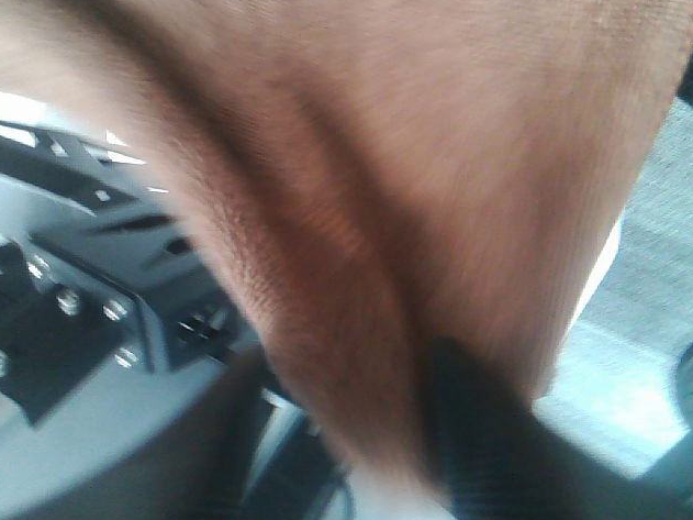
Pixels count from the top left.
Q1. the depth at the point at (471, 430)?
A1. 87 millimeters.

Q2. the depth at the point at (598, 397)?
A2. 1307 millimeters.

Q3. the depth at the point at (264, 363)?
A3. 110 millimeters.

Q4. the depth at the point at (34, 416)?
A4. 227 millimeters.

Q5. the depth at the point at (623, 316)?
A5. 1163 millimeters.

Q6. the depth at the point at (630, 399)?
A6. 1268 millimeters.

